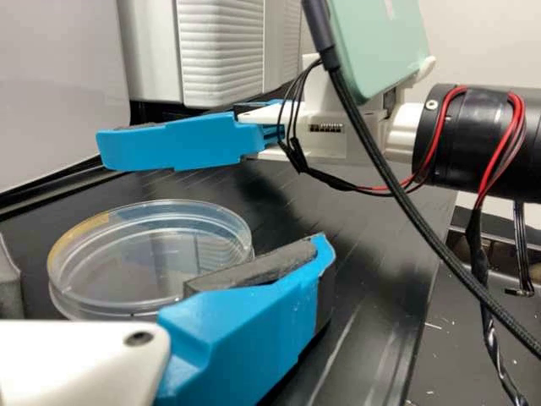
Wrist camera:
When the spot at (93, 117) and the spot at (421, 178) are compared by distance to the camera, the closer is the spot at (421, 178).
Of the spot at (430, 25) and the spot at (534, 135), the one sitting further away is the spot at (430, 25).
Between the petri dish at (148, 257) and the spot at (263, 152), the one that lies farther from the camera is the spot at (263, 152).
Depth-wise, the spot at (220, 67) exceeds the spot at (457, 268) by 0.231 meters.
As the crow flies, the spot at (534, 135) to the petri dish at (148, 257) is 0.189 meters.
